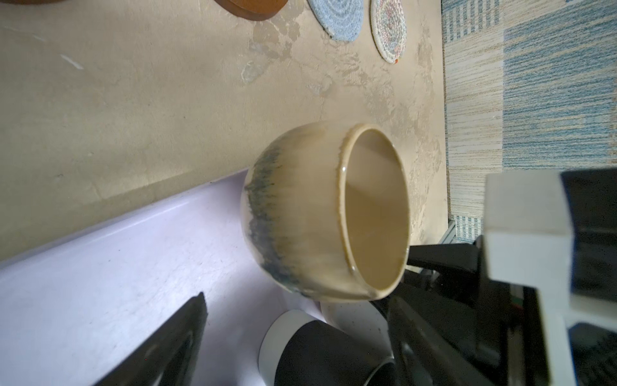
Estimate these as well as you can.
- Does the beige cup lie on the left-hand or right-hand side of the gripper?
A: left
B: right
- B
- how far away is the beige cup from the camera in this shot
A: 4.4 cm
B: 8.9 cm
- B
